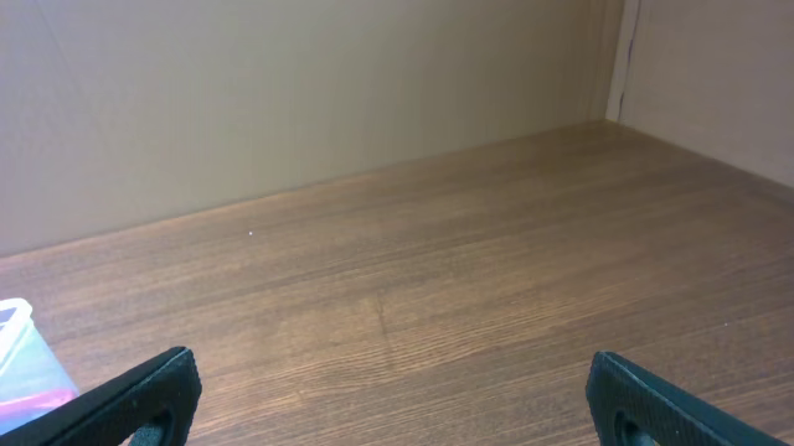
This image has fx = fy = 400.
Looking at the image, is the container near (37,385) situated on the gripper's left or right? left
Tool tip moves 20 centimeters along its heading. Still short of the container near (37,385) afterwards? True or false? False.
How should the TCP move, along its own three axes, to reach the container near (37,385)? 25.3 centimeters to the left, 15.3 centimeters down and 13.6 centimeters forward.
